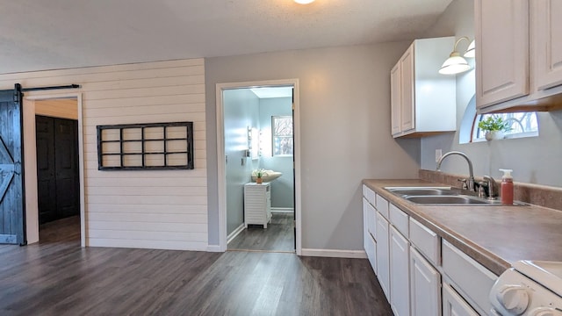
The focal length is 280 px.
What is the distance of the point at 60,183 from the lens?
17.6ft

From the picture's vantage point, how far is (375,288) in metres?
2.48

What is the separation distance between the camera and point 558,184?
1.33 m

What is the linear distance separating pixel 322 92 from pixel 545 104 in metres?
2.17

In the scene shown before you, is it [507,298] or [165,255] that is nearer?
[507,298]

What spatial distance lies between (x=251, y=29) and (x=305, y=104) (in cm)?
101

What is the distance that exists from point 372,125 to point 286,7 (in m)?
1.58

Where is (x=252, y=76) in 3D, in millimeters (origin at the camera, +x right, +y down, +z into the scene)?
(-345, -982, 3357)

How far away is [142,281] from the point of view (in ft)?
8.85

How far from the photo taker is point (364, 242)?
302 cm

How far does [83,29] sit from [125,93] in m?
1.07

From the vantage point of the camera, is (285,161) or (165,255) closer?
(165,255)

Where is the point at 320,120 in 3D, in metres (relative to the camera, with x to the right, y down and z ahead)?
(0.47, -0.44, 3.24)

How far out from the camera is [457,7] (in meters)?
2.20

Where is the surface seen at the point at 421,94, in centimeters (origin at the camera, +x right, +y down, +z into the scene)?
(113, -51, 224)

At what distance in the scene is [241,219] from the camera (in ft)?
14.9

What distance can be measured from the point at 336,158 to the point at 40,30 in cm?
324

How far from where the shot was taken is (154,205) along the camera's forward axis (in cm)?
361

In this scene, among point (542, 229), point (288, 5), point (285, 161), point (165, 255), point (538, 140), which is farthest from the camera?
point (285, 161)

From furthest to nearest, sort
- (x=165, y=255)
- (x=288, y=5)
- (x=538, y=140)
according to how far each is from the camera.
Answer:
(x=165, y=255), (x=288, y=5), (x=538, y=140)

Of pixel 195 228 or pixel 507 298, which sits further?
pixel 195 228

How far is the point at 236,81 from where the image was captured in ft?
11.1

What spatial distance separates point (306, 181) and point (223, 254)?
1346 mm
